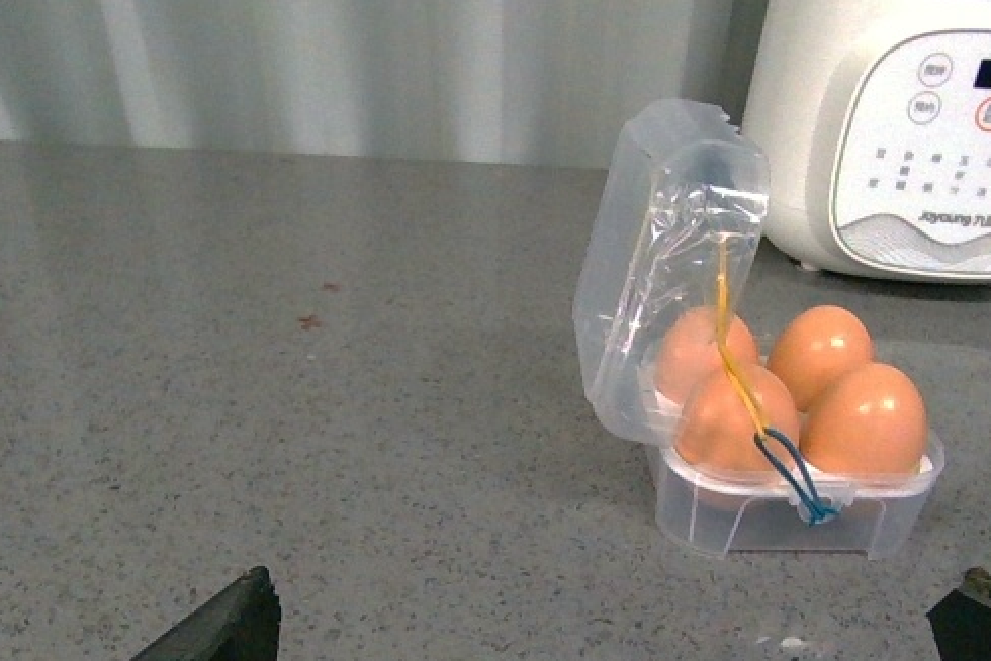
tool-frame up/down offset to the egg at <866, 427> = 0.06 m down
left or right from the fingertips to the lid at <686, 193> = Right
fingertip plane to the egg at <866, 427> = 0.15 m
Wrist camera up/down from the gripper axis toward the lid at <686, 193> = Up
